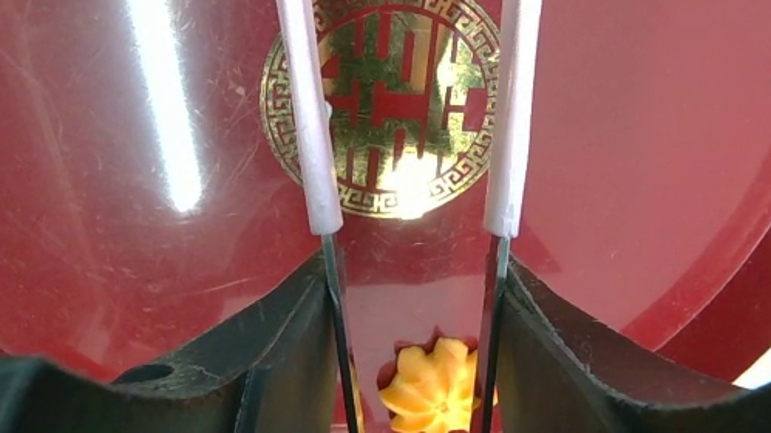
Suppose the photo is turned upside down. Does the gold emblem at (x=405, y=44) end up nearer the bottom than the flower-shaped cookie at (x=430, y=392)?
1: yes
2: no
1
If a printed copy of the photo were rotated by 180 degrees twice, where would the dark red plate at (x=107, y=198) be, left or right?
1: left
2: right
1
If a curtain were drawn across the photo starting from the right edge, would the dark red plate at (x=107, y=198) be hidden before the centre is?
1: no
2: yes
1
